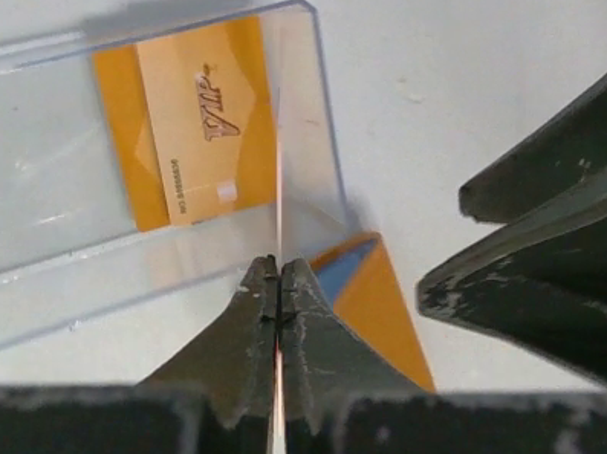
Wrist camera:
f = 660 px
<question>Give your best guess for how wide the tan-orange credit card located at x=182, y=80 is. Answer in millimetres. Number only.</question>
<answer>71</answer>
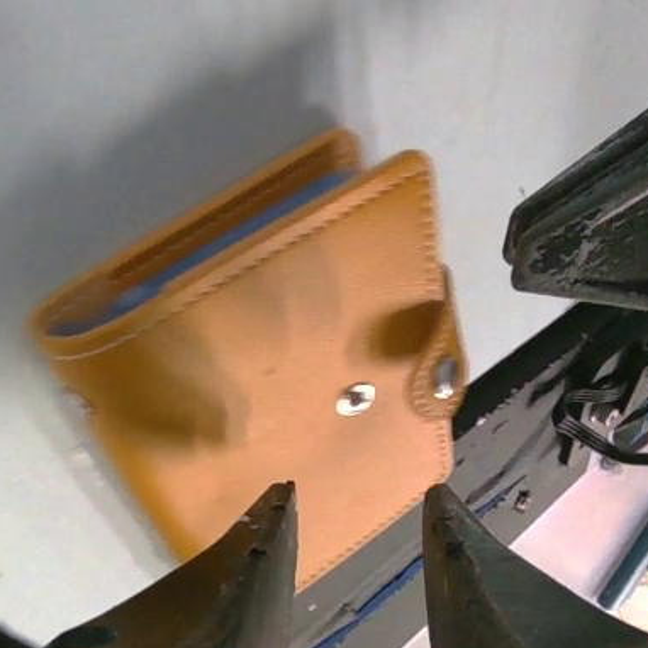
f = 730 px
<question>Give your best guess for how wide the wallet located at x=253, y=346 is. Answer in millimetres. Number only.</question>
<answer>79</answer>
